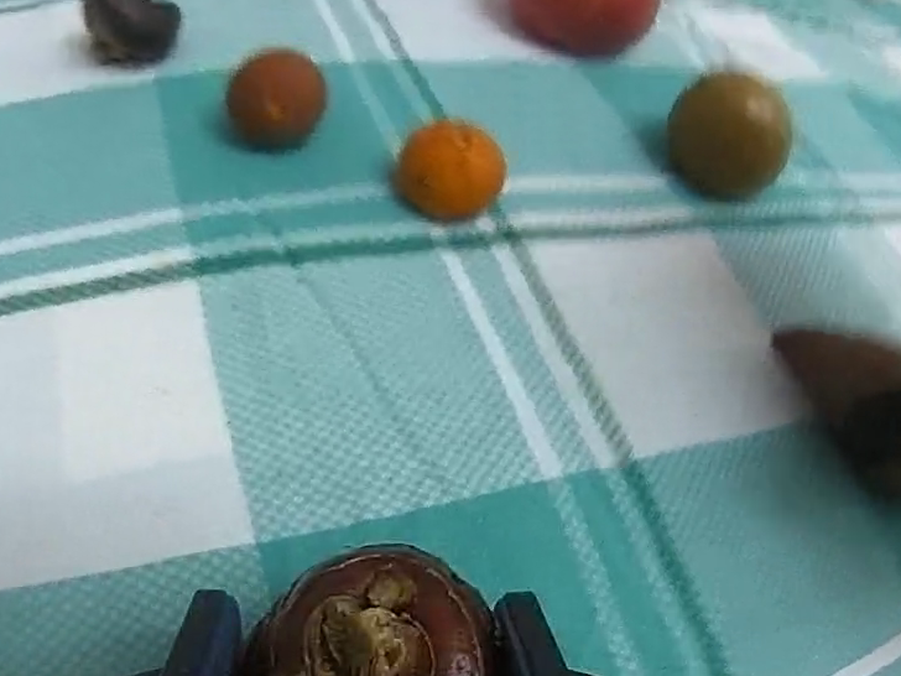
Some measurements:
Question: If a cloth is pulled across the picture starting from the right edge, which gets covered first: the small orange mandarin at (452, 170) or the darker orange-brown round fruit at (275, 95)?
Answer: the small orange mandarin

Question: If the right half of the photo were blacked out, could you still see the dull green round fruit at (730, 136)?
Answer: no

Question: Placing cropped thumbnails of the small orange mandarin at (452, 170) and the dull green round fruit at (730, 136) side by side in their original left-to-right order, which would be at the right end, the dull green round fruit at (730, 136) or the small orange mandarin at (452, 170)?
Answer: the dull green round fruit

Question: Pushing the darker orange-brown round fruit at (275, 95) from its right side in the image, would it travel toward the edge or the middle of the photo?
Answer: the edge

